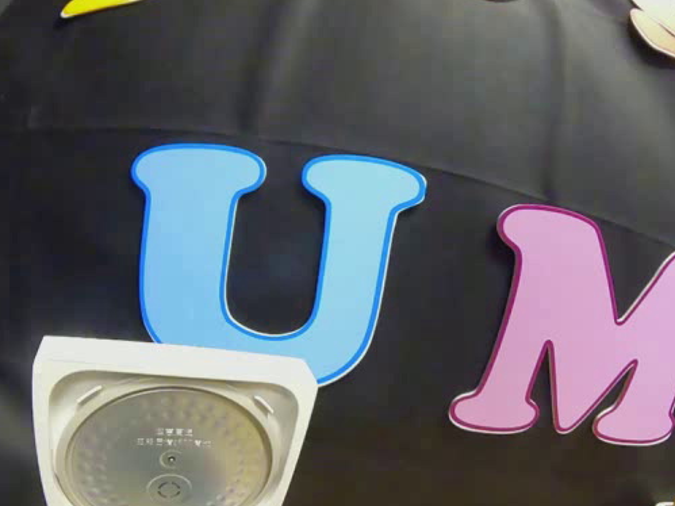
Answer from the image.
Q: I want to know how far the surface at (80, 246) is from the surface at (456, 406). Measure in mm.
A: roughly 518 millimetres
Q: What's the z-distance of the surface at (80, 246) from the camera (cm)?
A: Approximately 49 centimetres.
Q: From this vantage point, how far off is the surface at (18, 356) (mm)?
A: Around 503 millimetres.
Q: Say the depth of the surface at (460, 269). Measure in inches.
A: Maybe 18 inches.
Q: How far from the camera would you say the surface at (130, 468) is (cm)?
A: Looks like 30 centimetres.
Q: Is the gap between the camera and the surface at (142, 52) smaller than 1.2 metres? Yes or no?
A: yes
